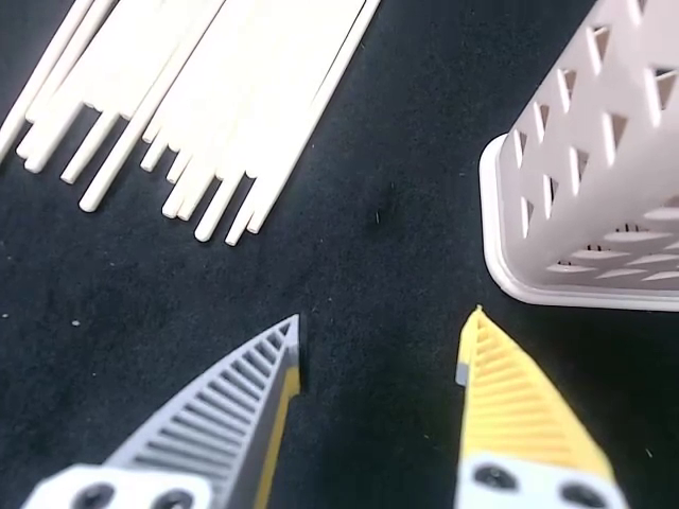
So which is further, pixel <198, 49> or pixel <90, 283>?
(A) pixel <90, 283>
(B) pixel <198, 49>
(B)
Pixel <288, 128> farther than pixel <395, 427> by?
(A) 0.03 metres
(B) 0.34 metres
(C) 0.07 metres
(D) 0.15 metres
(A)
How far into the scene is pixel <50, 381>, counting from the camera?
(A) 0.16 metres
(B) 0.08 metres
(A)
